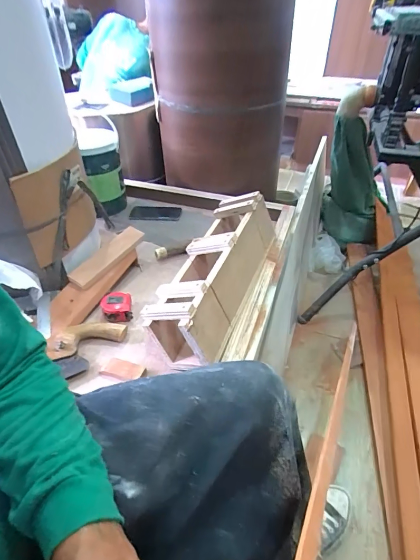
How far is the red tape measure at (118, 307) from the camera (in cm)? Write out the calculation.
Edge pixels: (99, 305), (132, 305)
Actual size ≈ 7.2 cm
Size in the image = 132 - 99 = 33 px
Focal length ≈ 350 px
Depth = focal length × actual size / size in the image = 350 × 7.2 / 33 = 76.4 cm
